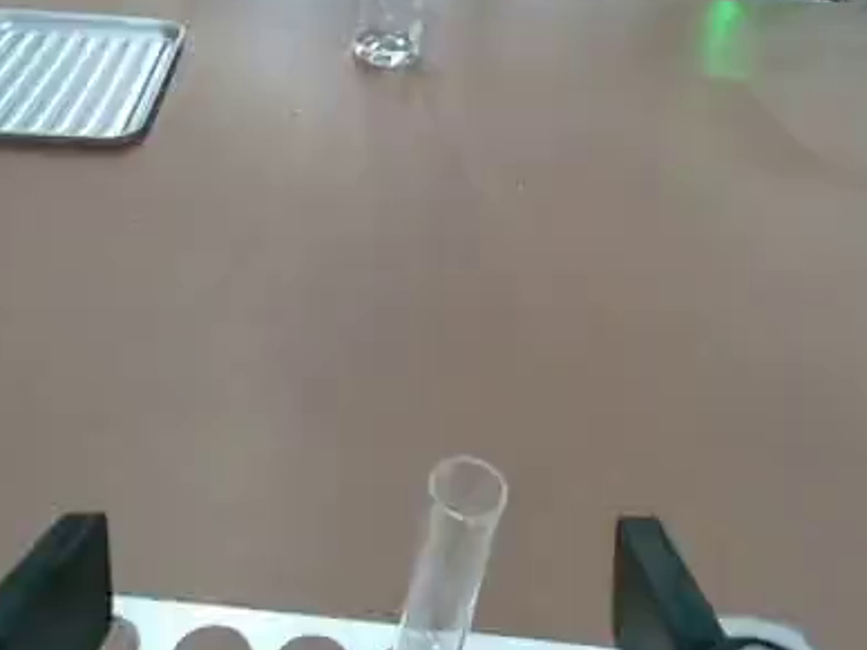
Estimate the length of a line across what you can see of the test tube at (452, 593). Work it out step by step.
Real span ≈ 1.7 cm
Endpoints: (410, 584), (478, 599)
Span in the image = sqrt((478 - 410)^2 + (599 - 584)^2) = 70 px
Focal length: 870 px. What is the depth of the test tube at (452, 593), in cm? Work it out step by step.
Distance = focal length * real span / span in the image = 870 * 1.7 / 70 = 21.1 cm
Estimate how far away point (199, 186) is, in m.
0.64
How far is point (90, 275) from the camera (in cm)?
53.6
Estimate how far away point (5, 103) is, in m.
0.70
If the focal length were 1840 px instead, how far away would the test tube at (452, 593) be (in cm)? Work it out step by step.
Distance = focal length * real span / span in the image = 1840 * 1.7 / 70 = 44.7 cm
